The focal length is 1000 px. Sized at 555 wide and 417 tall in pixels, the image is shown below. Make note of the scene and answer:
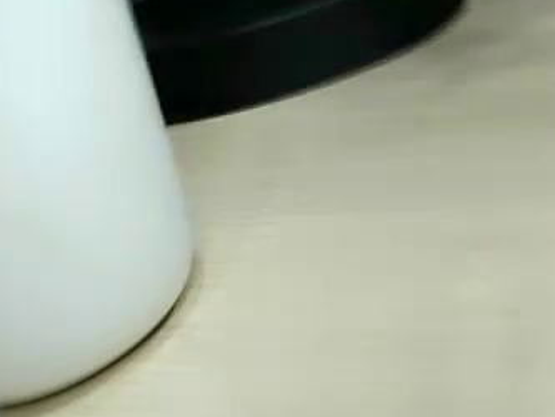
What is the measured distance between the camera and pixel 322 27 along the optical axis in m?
0.33

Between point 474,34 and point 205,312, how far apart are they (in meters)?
0.17

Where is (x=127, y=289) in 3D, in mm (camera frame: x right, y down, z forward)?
(-31, 16, 200)

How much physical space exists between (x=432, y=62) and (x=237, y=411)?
0.18 meters

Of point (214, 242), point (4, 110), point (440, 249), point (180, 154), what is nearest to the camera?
point (4, 110)

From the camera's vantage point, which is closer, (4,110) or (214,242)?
(4,110)

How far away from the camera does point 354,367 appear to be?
178 mm

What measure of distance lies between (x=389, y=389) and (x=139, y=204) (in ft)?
0.21

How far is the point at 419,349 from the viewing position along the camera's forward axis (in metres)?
0.18

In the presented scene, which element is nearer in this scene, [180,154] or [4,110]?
[4,110]

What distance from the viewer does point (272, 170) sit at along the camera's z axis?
276 millimetres

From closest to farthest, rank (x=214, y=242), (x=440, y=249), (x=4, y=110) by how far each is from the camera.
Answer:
1. (x=4, y=110)
2. (x=440, y=249)
3. (x=214, y=242)

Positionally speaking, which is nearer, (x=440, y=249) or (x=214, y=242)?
(x=440, y=249)

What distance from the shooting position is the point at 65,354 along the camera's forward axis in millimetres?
196

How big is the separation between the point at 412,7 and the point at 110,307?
187 millimetres

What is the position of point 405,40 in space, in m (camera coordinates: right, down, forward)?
(0.044, -0.059, 0.341)

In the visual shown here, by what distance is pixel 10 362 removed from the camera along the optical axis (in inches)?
7.66

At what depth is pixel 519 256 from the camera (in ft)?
0.64

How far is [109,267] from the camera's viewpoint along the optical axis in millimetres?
195

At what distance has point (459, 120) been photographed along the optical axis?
0.27 metres

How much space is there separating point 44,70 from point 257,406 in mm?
73

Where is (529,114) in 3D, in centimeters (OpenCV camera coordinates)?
(6.6, -2.5, 25.7)

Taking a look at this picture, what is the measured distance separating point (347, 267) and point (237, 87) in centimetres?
14.0
